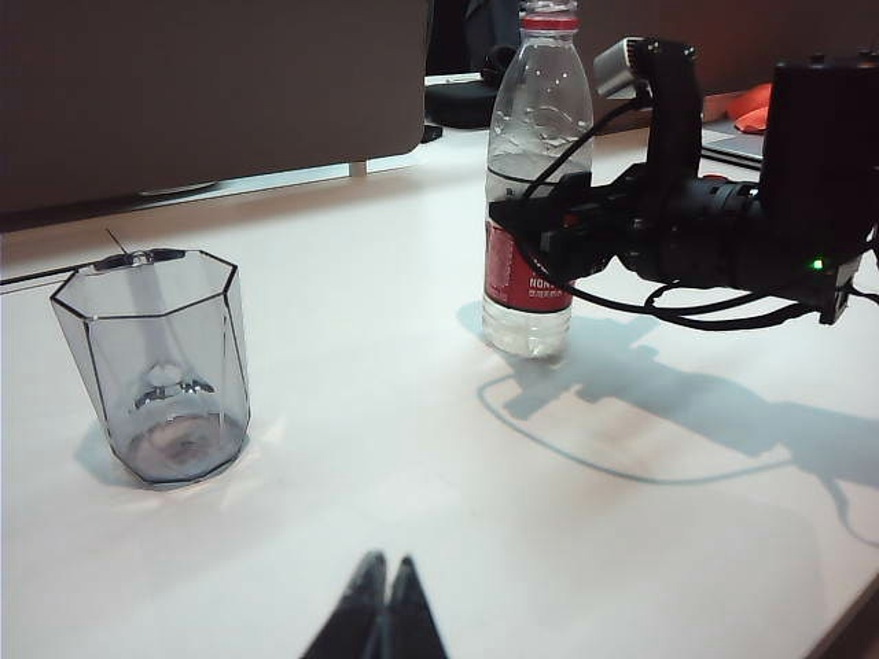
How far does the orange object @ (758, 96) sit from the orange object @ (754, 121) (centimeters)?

10.8 cm

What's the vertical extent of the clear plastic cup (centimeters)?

10.3 cm

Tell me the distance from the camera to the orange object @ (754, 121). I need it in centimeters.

104.0 cm

